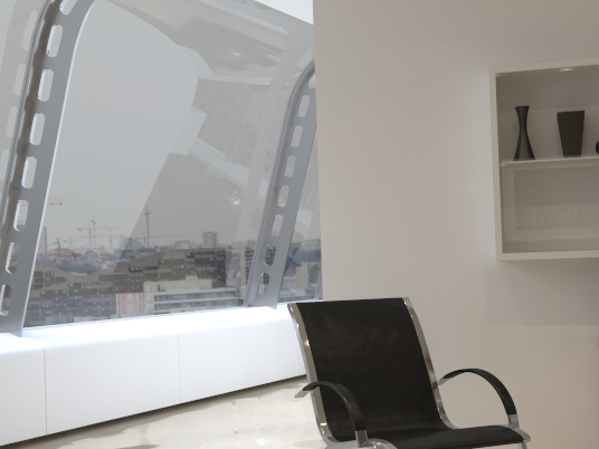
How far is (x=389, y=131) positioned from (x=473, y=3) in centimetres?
75

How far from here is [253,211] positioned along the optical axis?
9.48 m

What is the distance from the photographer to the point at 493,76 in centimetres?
476

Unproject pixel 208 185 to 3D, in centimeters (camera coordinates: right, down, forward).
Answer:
(-80, -34, 871)

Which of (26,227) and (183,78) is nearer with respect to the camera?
(26,227)

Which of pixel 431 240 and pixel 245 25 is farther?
pixel 245 25

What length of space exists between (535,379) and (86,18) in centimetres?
364

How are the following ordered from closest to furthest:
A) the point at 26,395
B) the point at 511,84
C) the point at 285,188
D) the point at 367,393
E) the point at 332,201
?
the point at 367,393 < the point at 511,84 < the point at 332,201 < the point at 26,395 < the point at 285,188

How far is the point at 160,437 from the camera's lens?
6.61m

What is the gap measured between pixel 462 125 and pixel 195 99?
373 centimetres

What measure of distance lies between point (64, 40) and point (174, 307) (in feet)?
9.85

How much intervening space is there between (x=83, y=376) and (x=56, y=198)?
1293 mm

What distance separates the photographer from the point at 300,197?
9.57 metres

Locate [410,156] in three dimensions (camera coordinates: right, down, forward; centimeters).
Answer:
(56, -34, 502)

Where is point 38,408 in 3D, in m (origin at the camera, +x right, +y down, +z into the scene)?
(-1.72, 1.21, 6.44)

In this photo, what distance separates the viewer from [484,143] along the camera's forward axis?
4.92 m

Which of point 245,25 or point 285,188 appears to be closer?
point 245,25

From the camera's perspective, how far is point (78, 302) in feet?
24.8

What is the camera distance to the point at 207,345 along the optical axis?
8222 millimetres

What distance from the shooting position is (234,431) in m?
6.75

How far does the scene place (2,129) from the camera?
21.2 feet

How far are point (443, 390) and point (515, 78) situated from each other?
61.3 inches

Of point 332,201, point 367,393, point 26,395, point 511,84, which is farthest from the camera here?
point 26,395
